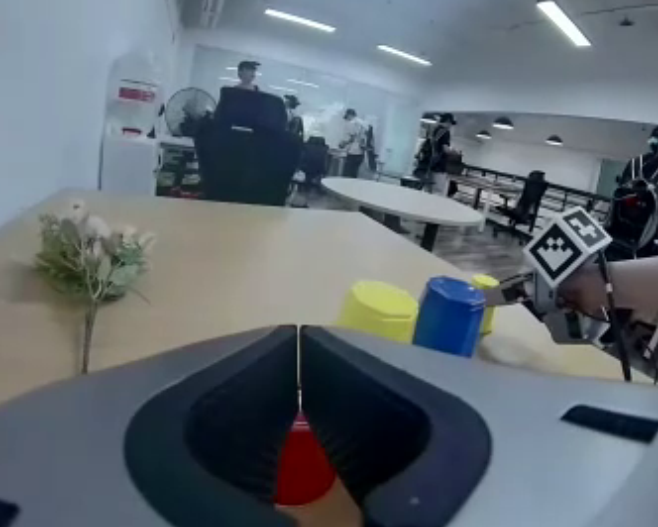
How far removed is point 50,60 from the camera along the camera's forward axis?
1.758ft

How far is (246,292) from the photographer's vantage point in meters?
0.468

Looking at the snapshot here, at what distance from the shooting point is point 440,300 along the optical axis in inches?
9.15

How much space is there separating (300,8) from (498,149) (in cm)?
472.3

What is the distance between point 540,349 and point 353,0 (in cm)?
584.7

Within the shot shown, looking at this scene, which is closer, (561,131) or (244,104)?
(244,104)

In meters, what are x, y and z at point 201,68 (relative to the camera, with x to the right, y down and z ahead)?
(-2.208, -3.264, 4.085)

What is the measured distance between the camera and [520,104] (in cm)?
417.3

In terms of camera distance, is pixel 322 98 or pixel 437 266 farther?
pixel 322 98

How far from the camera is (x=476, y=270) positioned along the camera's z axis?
3.207m

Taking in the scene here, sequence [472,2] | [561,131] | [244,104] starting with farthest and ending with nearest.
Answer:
[561,131] > [472,2] > [244,104]

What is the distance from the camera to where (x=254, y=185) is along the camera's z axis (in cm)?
129.7

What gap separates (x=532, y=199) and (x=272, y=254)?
4800 millimetres

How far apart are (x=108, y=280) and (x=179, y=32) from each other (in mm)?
5143

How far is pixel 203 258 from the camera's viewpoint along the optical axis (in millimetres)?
534

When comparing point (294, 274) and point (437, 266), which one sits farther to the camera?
point (437, 266)

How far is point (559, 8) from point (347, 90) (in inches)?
151.30

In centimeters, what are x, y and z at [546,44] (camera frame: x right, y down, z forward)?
(376.9, -332.5, 352.1)

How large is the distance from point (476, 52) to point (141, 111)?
19.418 ft

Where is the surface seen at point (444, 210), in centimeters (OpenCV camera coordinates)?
(65.5, -27.3, 162.8)

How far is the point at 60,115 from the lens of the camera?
27.92 inches

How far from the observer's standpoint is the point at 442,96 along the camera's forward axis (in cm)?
508.4

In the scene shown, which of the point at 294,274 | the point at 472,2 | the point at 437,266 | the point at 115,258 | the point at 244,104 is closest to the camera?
the point at 115,258
